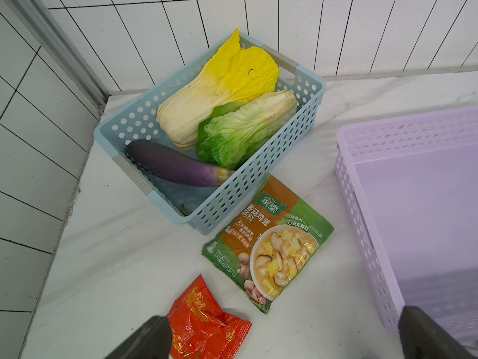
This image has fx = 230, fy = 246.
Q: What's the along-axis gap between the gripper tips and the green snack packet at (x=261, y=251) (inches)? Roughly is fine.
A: Approximately 7 inches.
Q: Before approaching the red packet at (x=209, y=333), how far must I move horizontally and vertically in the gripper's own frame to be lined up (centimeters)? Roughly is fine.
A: The in-plane displacement from the gripper axis to the red packet at (x=209, y=333) amounts to 7 centimeters left and 17 centimeters down.
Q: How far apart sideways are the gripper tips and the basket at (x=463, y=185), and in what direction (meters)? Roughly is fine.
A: About 0.30 meters right, I think.
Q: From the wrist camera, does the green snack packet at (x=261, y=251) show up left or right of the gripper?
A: Easy: left.
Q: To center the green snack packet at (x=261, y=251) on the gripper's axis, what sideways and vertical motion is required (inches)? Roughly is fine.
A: It's 1 inch left and 5 inches down in the gripper's frame.
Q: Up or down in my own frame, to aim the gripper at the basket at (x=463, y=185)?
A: For pointing at the basket at (x=463, y=185), the required vertical shift in the gripper's own frame is down.
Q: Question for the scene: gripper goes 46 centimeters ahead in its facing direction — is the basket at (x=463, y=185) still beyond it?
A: No.
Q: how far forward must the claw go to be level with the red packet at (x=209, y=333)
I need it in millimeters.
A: 109 millimeters.
